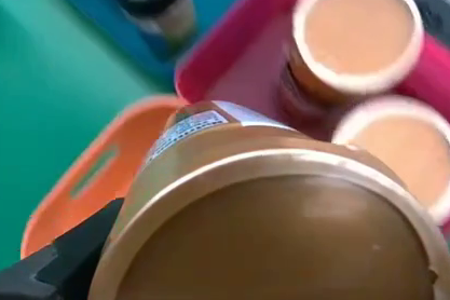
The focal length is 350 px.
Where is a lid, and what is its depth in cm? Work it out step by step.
Pixel: (297, 260)
Opposite edges: (107, 248), (446, 248)
Apparent span = 446 − 107 = 339 px
Physical span ≈ 5.8 cm
Distance from the camera = focal length × physical span ÷ apparent span = 350 × 5.8 ÷ 339 = 6.0 cm
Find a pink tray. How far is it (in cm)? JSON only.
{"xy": [230, 67], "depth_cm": 28.8}
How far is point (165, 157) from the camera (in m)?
0.079
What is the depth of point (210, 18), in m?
0.300
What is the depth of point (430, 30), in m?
0.275
